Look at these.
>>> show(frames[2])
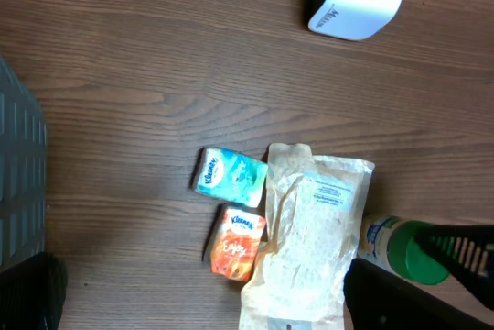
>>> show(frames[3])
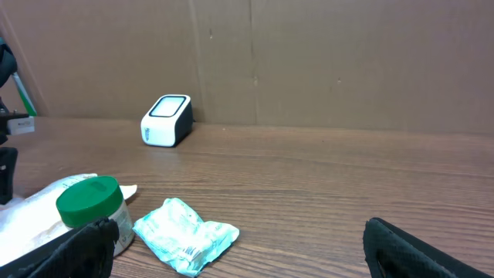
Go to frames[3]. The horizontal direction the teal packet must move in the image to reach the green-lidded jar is left.
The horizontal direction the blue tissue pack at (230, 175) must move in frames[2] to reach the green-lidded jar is right.
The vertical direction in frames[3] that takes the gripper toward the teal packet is down.
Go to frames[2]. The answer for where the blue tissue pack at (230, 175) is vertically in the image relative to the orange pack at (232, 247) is up.
